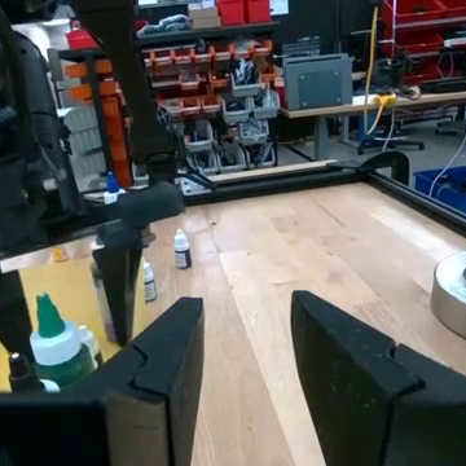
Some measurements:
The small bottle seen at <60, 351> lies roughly eighteen centimetres from the fingertips.
